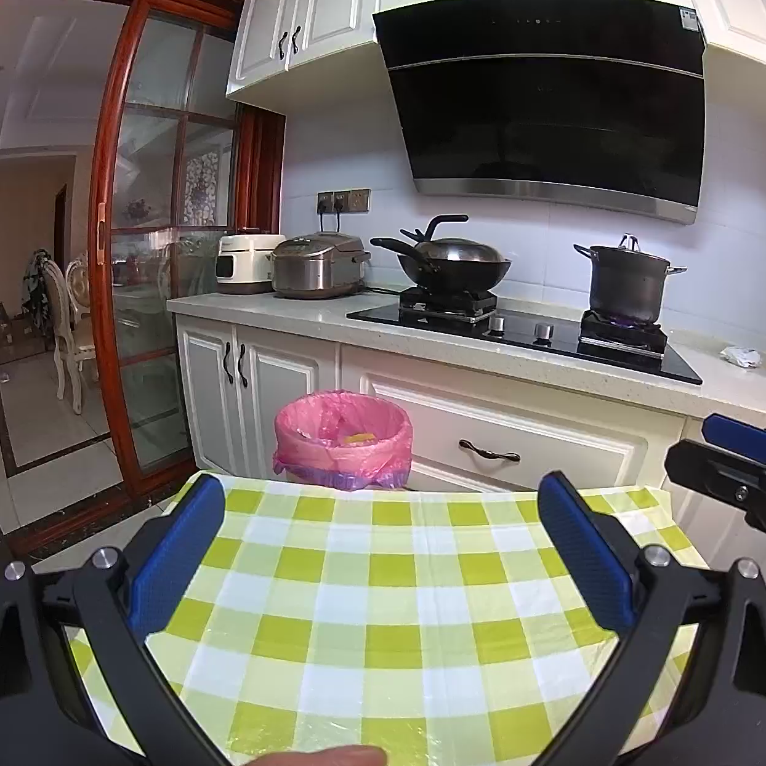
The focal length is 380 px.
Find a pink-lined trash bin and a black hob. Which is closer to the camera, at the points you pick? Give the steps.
Pink-lined trash bin: pixel (313, 447), depth ≈ 57.0 cm
Black hob: pixel (645, 361), depth ≈ 63.6 cm
Compare the depths: 57.0 < 63.6
Closer to the camera: pink-lined trash bin
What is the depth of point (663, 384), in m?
0.51
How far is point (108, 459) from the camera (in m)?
1.53
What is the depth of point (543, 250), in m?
1.08
